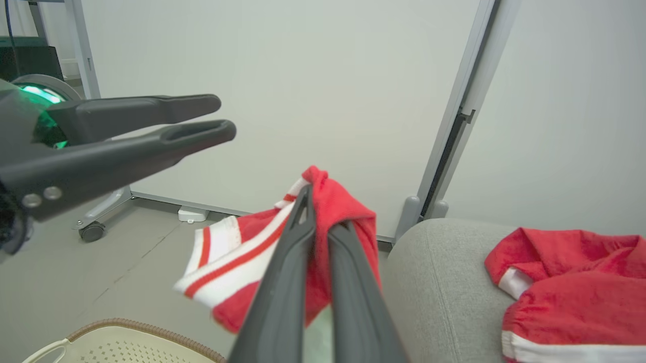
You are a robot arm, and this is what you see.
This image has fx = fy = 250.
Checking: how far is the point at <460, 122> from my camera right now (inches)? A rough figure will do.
24 inches
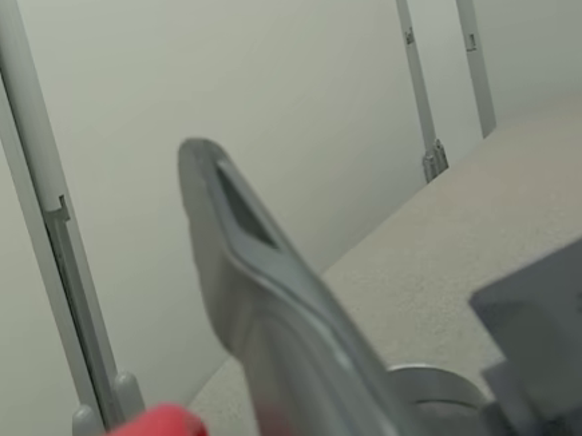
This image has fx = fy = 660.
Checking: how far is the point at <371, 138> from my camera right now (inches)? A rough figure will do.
56 inches
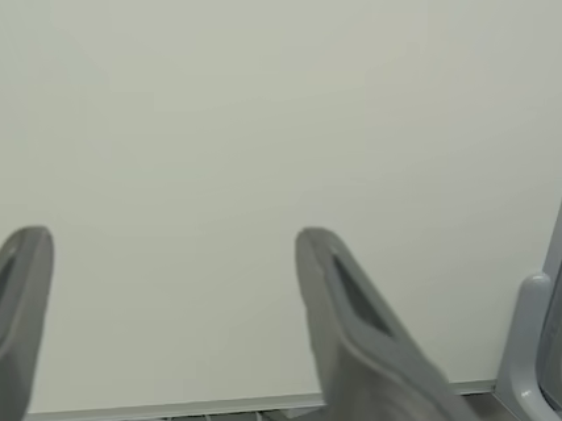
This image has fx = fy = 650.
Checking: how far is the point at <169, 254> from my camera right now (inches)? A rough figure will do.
28 inches
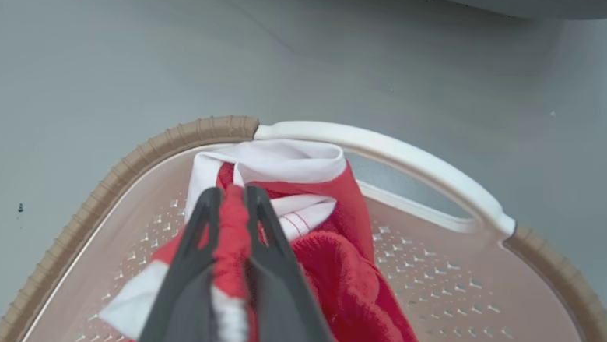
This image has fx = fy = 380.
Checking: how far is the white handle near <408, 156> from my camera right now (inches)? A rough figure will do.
6 inches
